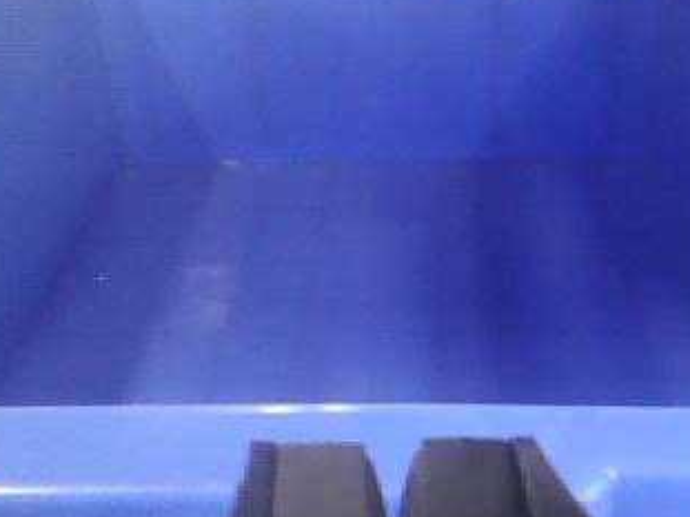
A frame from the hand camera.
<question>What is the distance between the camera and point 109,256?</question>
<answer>I'd estimate 56.5cm.</answer>
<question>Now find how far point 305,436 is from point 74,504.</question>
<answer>3.9cm or so.</answer>
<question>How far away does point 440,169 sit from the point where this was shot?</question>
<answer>About 63.3cm.</answer>
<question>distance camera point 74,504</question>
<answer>Looks like 18.1cm.</answer>
